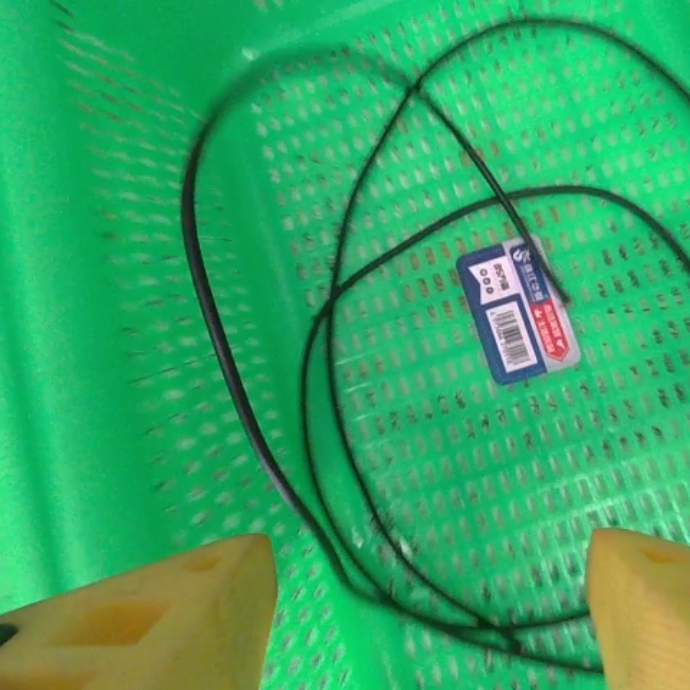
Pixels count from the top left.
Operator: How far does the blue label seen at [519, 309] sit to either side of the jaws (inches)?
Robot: 1.4in right.
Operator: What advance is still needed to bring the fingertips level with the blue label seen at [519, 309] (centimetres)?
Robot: Approximately 13.4cm.
